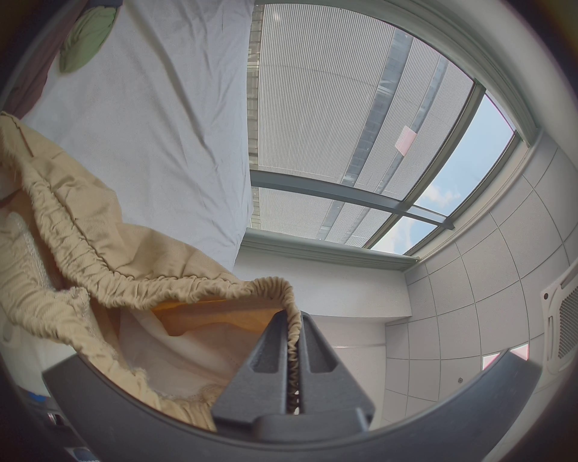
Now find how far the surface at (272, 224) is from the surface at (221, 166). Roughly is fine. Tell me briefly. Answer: roughly 47 inches
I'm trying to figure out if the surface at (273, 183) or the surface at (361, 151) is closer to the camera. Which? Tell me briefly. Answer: The surface at (361, 151), it seems.
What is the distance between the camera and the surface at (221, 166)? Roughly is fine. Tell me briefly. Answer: About 29 inches.
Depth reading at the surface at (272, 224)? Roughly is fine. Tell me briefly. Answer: The camera is 74 inches from the surface at (272, 224).
